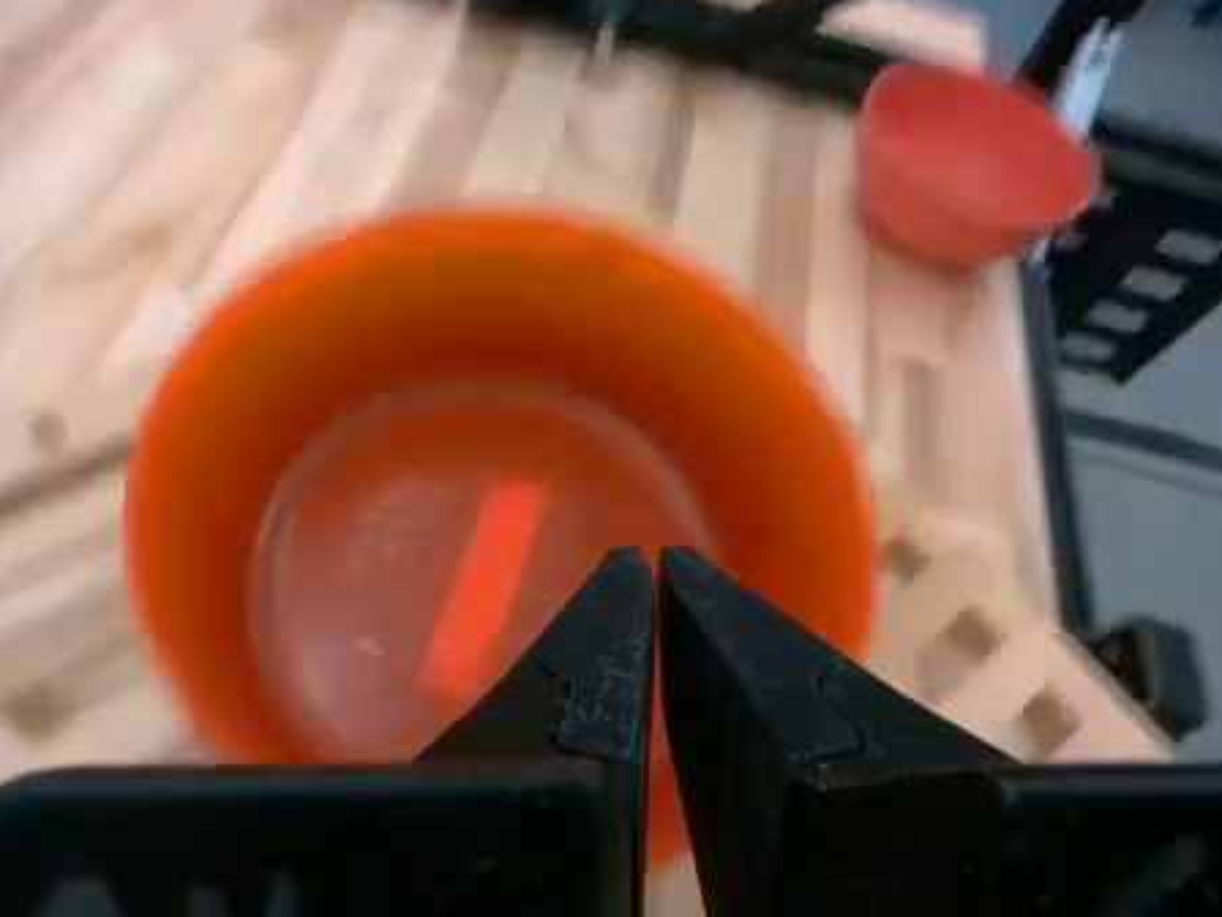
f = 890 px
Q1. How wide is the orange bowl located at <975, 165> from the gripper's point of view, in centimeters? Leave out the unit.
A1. 14.8

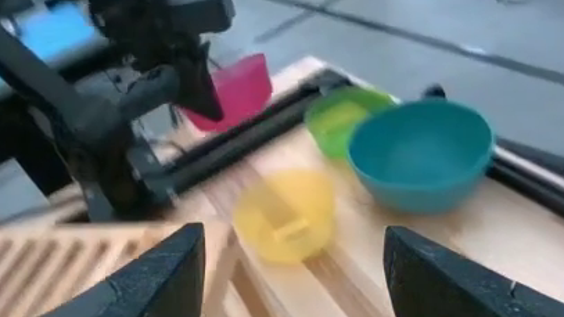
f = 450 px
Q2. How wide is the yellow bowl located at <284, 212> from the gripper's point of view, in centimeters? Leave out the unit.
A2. 12.8

